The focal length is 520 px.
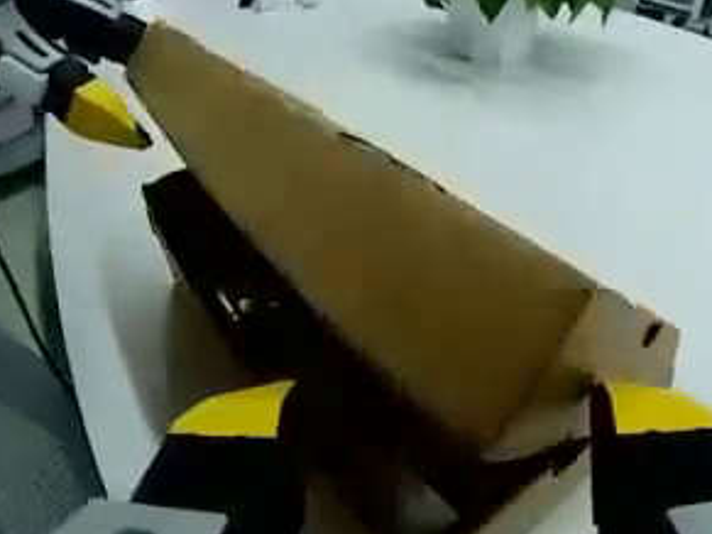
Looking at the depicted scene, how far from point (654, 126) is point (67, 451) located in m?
0.670

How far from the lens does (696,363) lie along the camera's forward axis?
284 millimetres

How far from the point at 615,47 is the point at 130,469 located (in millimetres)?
916

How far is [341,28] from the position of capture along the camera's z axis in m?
0.898

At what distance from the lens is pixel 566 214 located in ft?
1.384

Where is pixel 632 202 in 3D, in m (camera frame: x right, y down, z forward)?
(0.253, -0.053, 0.425)

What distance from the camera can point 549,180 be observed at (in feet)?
1.525

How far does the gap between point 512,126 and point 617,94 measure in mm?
198

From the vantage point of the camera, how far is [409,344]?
111mm

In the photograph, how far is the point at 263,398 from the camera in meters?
0.108

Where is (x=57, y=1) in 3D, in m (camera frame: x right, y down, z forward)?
(-0.199, -0.153, 0.258)

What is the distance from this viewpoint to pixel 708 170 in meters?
0.451

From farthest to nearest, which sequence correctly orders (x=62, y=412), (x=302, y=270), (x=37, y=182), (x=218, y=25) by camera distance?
1. (x=37, y=182)
2. (x=218, y=25)
3. (x=62, y=412)
4. (x=302, y=270)

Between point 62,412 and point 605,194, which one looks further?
point 605,194

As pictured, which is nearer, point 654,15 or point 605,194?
point 605,194

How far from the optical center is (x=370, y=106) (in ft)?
2.009

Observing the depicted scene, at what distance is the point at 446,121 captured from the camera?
0.569 meters

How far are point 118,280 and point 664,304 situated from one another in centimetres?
42.2

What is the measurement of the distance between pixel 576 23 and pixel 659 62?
24.2cm

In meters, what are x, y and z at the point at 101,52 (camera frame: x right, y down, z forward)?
(-0.173, -0.128, 0.289)

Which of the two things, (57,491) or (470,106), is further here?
(470,106)

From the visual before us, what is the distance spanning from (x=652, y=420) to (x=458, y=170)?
0.426m

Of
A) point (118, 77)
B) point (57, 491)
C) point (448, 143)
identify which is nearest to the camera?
point (57, 491)
